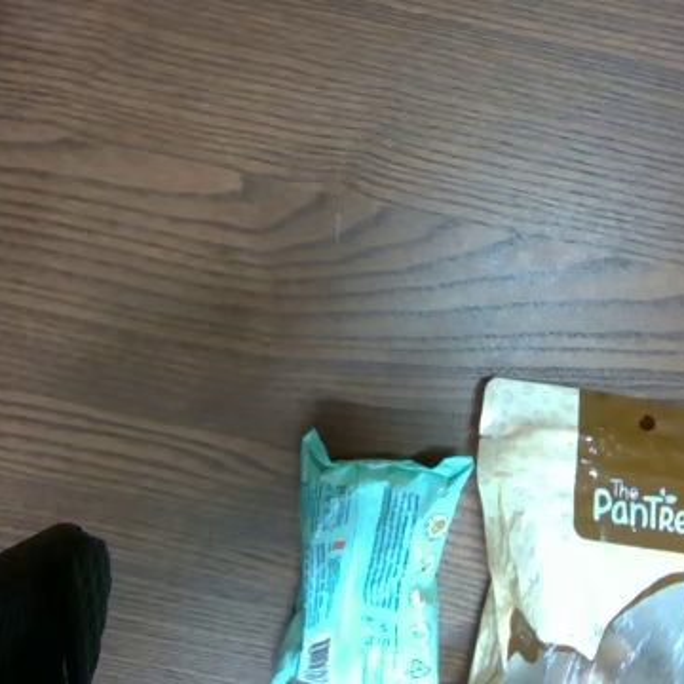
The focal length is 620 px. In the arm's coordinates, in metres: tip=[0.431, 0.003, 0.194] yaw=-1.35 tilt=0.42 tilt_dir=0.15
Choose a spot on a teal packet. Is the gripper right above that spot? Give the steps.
Teal packet: pixel (380, 504)
Spot straight below the gripper: (377, 398)
Offset right in the image ≈ 0.002 m
Offset up in the image ≈ -0.042 m
Image right, in the arm's axes = (cos(yaw), sin(yaw)) = (cos(-1.35), sin(-1.35)) = (0.219, -0.976)
Image up, in the arm's axes = (-sin(yaw), cos(yaw)) = (0.976, 0.219)
Move = offset right · image right + offset up · image up = 0.002 · (0.219, -0.976) + (-0.042) · (0.976, 0.219) = (-0.041, -0.011) m
Target = tip + move = (0.431, 0.003) + (-0.041, -0.011) = (0.390, -0.008) m
Length of the move = √((-0.041)² + (-0.011)²) = 0.042 m
Lined up (within 0.02 m)? 0.042 ≥ 0.02, so no
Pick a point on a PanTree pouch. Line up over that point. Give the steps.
PanTree pouch: pixel (616, 475)
Spot straight below the gripper: (377, 398)
Offset right in the image ≈ 0.107 m
Offset up in the image ≈ -0.031 m
Image right, in the arm's axes = (cos(yaw), sin(yaw)) = (cos(-1.35), sin(-1.35)) = (0.219, -0.976)
Image up, in the arm's axes = (-sin(yaw), cos(yaw)) = (0.976, 0.219)
Move = offset right · image right + offset up · image up = 0.107 · (0.219, -0.976) + (-0.031) · (0.976, 0.219) = (-0.007, -0.111) m
Target = tip + move = (0.431, 0.003) + (-0.007, -0.111) = (0.424, -0.108) m
Length of the move = √((-0.007)² + (-0.111)²) = 0.111 m
Lined up before moving (within 0.02 m)? 0.111 ≥ 0.02, so no
